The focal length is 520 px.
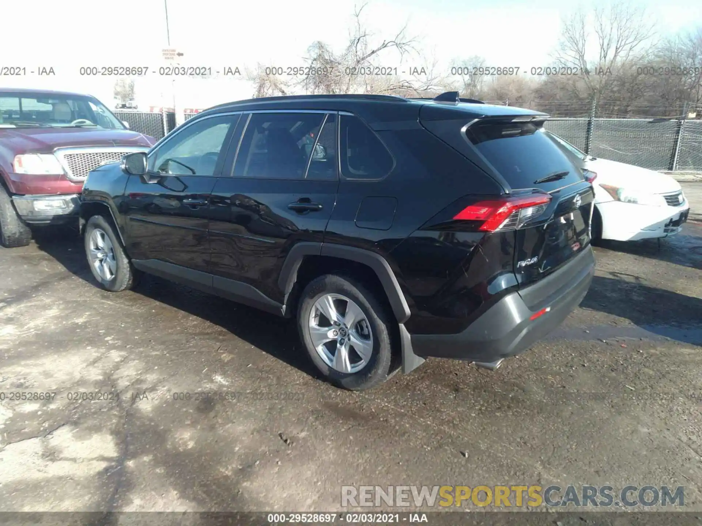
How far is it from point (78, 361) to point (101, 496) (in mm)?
1656

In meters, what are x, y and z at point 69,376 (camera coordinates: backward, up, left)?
(-3.75, -0.83, 2.05)

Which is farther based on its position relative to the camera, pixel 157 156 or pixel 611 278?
pixel 611 278

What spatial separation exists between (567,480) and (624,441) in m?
0.56

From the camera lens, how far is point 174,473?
9.10ft

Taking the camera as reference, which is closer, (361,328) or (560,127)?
(361,328)

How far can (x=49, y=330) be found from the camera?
4500mm

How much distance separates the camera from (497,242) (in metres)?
2.74

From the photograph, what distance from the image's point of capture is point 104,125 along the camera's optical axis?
7941 millimetres

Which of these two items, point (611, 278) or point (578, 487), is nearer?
point (578, 487)

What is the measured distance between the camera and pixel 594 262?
3.82 m

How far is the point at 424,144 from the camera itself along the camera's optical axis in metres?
3.02

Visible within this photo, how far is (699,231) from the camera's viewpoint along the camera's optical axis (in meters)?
7.83

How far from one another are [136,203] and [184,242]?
2.56ft

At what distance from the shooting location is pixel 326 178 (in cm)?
339

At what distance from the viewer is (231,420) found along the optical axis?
3.23 metres

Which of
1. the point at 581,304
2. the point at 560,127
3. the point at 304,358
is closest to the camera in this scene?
the point at 304,358

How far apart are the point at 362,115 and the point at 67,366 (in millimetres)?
2875

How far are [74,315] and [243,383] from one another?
220 centimetres

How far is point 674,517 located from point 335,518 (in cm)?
163

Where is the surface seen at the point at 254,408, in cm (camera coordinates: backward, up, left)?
(-336, -95, 63)

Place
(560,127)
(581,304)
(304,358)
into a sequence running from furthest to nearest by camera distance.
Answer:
(560,127), (581,304), (304,358)

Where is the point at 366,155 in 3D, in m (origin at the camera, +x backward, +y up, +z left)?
(-3.24, 0.68, -0.10)
